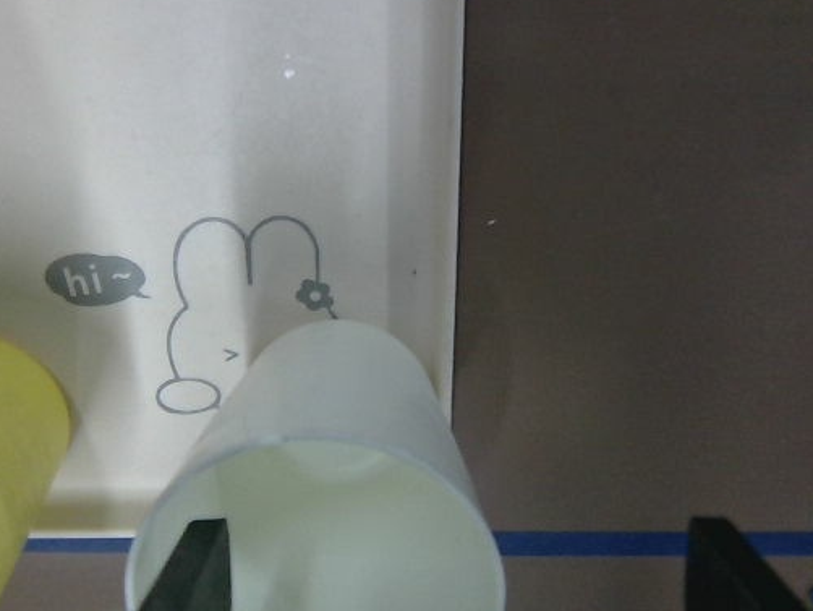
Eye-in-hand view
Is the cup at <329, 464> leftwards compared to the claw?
Yes

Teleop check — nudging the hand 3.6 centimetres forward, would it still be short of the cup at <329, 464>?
Yes

